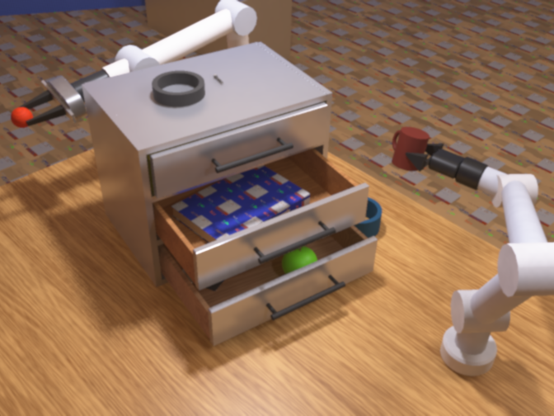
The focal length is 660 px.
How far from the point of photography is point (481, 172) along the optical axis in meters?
1.395

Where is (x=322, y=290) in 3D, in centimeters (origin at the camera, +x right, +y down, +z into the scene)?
(8.2, 14.9, 118.2)

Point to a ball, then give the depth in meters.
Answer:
[21,116], 1.277 meters

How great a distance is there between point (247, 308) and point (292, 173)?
350 mm

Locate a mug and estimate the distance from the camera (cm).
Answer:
[408,144], 145.4 cm

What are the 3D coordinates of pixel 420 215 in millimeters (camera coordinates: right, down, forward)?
(319, 17, 1453)

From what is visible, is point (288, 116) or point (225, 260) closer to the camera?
point (225, 260)

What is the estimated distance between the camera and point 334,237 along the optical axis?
4.460 ft

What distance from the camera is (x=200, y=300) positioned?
1132 millimetres

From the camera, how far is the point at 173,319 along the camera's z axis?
120.5 centimetres

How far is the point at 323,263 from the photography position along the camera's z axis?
3.893ft

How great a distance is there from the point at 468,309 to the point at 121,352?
0.587 metres

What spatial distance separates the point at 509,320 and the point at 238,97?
2.009ft

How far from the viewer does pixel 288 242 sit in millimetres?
1167

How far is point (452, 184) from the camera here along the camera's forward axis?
273.6 centimetres

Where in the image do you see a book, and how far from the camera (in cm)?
(239, 203), 125.2 cm

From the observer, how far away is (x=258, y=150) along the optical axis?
1205mm

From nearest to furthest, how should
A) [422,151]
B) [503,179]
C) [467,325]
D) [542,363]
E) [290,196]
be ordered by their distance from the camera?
[467,325]
[542,363]
[290,196]
[503,179]
[422,151]

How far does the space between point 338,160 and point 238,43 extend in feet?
1.201
